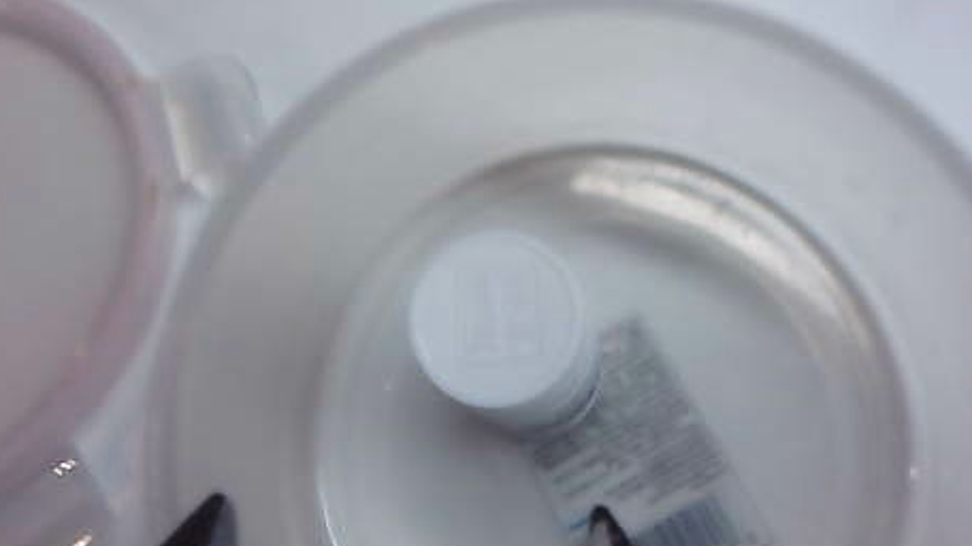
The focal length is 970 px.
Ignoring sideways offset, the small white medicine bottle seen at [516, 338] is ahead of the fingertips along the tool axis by 6.4 centimeters.
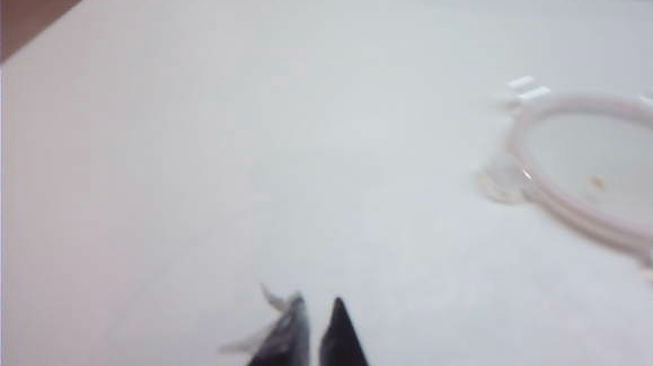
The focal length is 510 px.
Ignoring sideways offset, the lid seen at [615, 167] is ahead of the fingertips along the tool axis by 22.4 centimeters.
